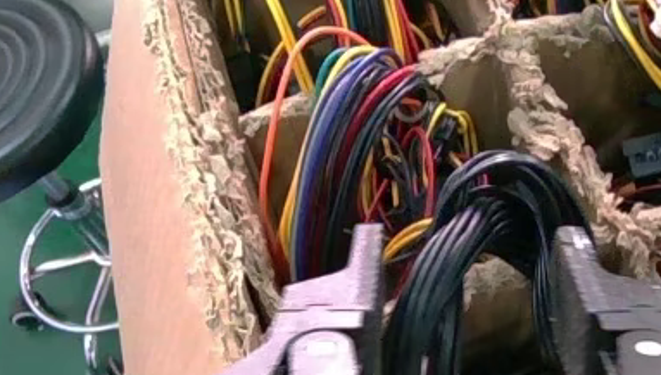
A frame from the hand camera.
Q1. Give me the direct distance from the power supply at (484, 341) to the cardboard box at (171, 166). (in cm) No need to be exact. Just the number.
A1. 10

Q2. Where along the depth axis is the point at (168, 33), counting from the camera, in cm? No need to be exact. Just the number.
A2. 24

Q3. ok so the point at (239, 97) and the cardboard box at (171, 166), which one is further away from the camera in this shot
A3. point at (239, 97)

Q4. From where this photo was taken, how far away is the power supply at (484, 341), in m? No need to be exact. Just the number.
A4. 0.20

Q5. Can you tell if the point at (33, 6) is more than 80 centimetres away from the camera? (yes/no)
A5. yes

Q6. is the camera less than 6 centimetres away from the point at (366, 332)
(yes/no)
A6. no

